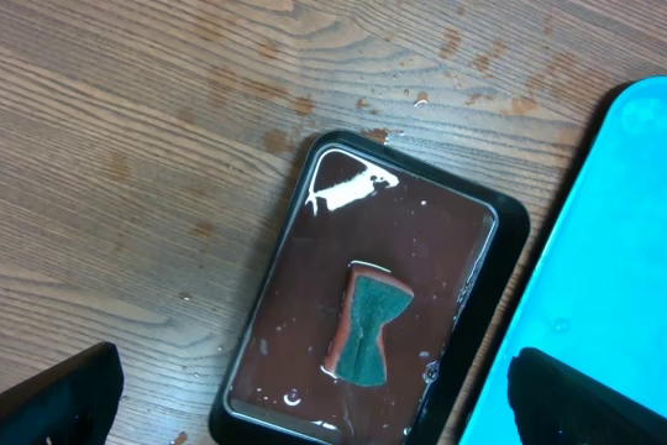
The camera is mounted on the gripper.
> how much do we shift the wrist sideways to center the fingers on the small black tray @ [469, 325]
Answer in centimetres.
13.4 to the right
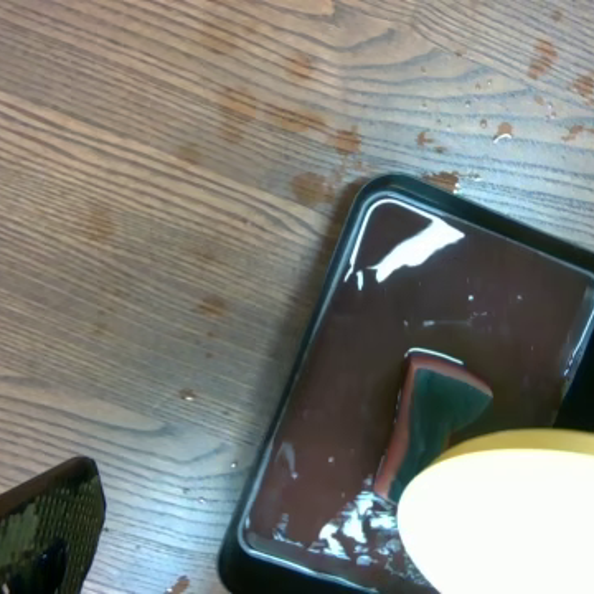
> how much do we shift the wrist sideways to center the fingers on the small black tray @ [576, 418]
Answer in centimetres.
13.9 to the right
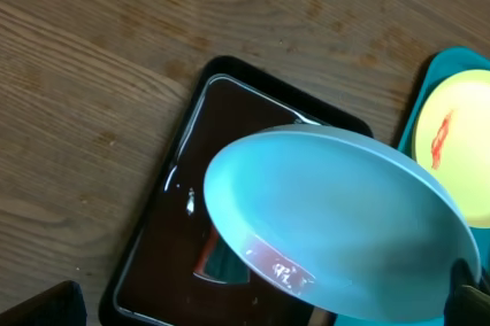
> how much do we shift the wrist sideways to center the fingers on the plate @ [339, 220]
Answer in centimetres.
5.1 to the right
